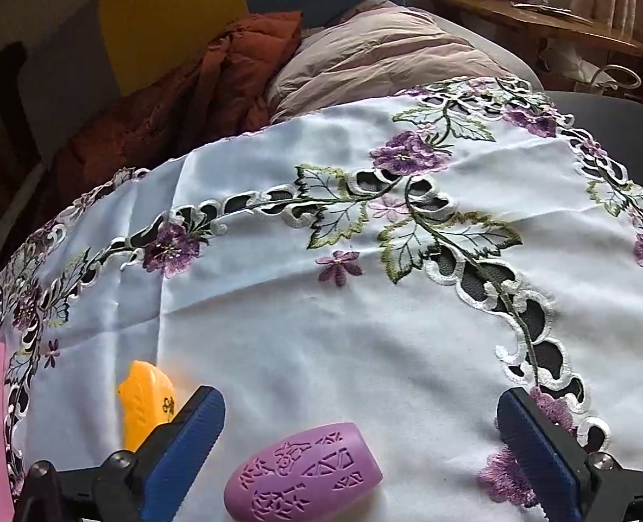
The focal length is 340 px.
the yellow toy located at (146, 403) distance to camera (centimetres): 15
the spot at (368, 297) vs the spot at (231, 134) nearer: spot at (368, 297)
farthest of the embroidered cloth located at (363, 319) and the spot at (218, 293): spot at (218, 293)
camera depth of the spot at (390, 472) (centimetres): 13
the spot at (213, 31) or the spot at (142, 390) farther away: spot at (213, 31)
